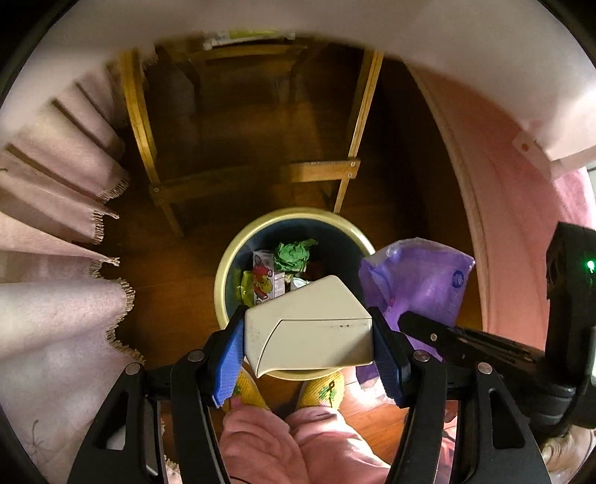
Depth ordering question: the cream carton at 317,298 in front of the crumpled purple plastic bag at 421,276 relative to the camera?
Yep
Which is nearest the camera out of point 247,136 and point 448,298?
Point 448,298
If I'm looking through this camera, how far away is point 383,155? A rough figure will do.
About 620 millimeters
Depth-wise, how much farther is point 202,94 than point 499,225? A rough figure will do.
About 214 millimeters
